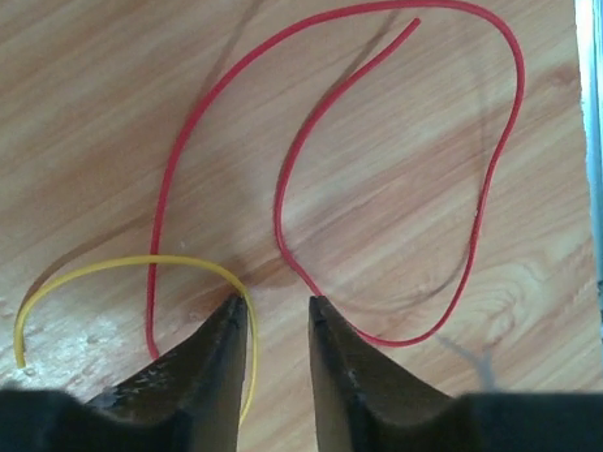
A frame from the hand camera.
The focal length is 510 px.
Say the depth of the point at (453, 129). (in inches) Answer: The point at (453, 129) sits about 6.3 in away.
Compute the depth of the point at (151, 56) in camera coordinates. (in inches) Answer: Roughly 4.5 in.
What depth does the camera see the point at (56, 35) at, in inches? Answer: 4.1 in or so.
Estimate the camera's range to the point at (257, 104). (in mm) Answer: Roughly 129 mm.
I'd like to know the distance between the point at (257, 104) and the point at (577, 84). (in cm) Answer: Estimated: 11.5 cm.
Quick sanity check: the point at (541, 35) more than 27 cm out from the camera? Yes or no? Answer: No.
